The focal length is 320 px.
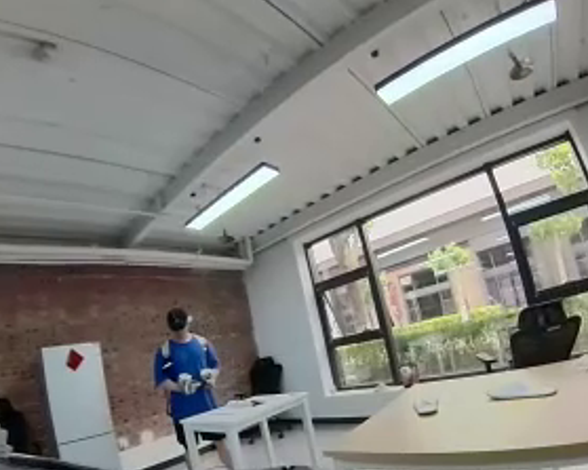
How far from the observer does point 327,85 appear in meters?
2.240

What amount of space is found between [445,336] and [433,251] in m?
0.982

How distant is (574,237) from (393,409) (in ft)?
9.076

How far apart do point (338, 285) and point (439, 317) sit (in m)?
1.364

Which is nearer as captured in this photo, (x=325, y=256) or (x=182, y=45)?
(x=182, y=45)

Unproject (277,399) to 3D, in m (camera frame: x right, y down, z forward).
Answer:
(-0.131, 1.231, 2.153)

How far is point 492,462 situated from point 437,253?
3.140 metres

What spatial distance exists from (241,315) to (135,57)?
3638 mm

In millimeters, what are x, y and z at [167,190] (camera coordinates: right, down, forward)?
(-1169, -440, 2889)

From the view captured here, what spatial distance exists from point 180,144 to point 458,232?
9.603 feet

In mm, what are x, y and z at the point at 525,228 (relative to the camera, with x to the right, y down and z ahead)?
(2333, -163, 2831)

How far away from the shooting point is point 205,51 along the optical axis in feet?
5.736

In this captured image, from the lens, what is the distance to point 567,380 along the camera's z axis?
0.894m

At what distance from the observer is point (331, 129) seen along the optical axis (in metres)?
2.744

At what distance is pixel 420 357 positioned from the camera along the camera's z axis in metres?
3.363

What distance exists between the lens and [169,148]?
2.459 meters

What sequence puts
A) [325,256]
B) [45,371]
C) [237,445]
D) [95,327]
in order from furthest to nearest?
[325,256] → [95,327] → [45,371] → [237,445]

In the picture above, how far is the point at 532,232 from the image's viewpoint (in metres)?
2.787

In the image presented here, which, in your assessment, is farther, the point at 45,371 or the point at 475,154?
the point at 475,154

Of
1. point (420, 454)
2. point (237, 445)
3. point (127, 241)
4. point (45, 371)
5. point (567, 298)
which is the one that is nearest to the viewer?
point (420, 454)

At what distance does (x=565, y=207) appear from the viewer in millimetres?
2586

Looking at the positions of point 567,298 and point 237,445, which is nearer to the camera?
point 237,445

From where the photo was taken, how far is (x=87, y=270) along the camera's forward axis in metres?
3.126
